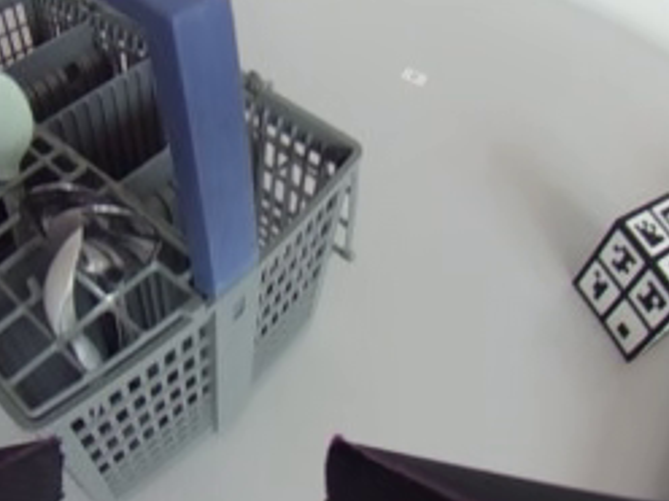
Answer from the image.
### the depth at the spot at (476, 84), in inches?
About 18.2 in from the camera.

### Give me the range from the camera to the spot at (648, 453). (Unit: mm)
Roughly 295 mm.

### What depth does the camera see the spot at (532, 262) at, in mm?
Depth: 361 mm.

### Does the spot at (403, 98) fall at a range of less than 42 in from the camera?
yes

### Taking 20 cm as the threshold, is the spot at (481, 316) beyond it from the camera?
yes

